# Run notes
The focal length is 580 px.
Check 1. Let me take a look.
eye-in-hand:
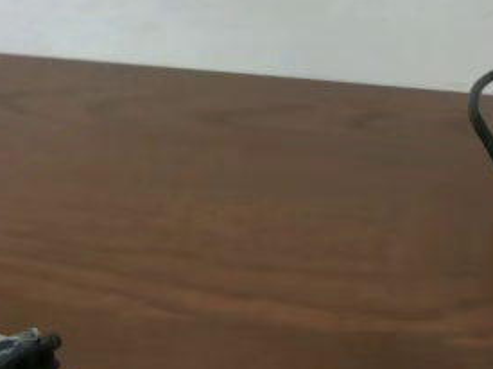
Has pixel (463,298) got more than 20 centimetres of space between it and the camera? Yes
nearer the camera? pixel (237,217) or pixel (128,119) Pixel (237,217)
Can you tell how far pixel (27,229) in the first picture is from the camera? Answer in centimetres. Approximately 40.6 centimetres
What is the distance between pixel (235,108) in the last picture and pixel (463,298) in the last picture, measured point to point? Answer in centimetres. Approximately 29.8 centimetres
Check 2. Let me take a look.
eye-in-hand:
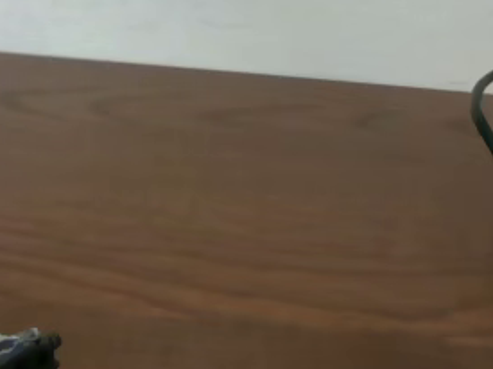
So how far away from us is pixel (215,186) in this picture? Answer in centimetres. Approximately 44.4 centimetres
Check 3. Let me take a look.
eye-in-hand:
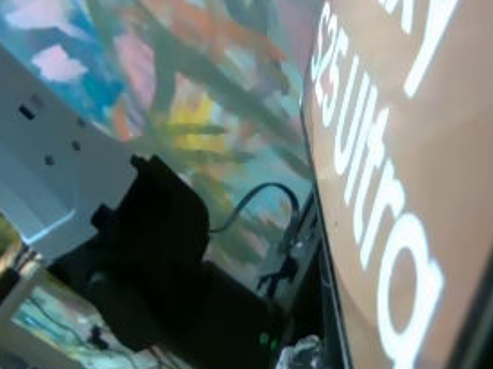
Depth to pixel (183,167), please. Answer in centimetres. Approximately 141.8 centimetres
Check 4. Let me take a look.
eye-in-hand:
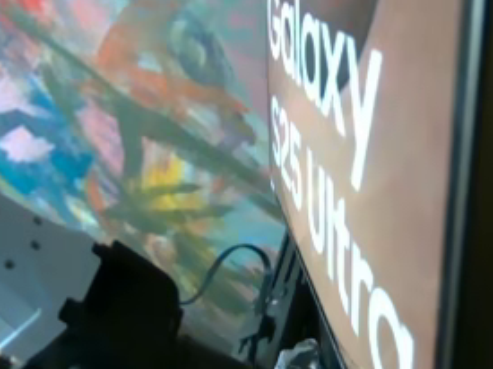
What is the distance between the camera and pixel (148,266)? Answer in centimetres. Approximately 38.3 centimetres
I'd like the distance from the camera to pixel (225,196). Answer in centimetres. Approximately 125.3 centimetres
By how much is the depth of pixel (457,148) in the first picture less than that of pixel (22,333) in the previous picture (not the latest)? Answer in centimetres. 96.0 centimetres
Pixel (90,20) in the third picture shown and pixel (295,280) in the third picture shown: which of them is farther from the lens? Pixel (90,20) in the third picture shown
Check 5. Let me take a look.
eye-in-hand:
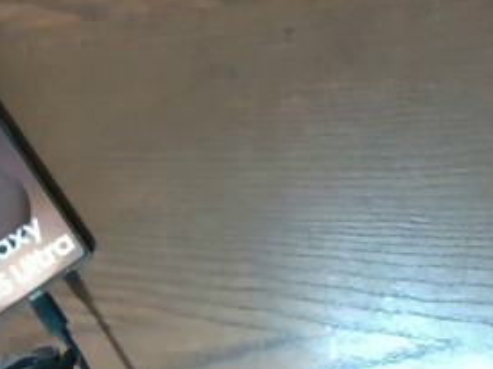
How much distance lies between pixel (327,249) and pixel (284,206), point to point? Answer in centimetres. Approximately 3.2 centimetres
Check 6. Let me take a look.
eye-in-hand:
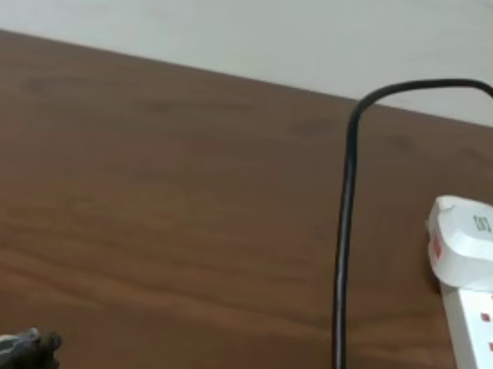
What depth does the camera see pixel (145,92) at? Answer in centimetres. Approximately 56.9 centimetres
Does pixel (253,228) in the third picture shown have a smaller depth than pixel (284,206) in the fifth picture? No
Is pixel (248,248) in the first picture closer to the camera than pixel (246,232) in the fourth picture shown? Yes
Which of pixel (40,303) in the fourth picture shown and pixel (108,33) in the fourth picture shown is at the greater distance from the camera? Pixel (108,33) in the fourth picture shown
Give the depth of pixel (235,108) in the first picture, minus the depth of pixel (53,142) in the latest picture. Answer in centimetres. 8.7 centimetres
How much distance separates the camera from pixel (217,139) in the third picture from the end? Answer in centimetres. Approximately 112.2 centimetres
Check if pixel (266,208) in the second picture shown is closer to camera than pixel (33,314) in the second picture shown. No
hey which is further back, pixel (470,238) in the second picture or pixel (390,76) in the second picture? Pixel (390,76) in the second picture
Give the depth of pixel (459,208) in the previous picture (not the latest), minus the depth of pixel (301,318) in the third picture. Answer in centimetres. -12.8 centimetres
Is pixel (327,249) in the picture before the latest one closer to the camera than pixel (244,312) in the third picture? Yes
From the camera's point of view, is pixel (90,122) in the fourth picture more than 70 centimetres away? Yes
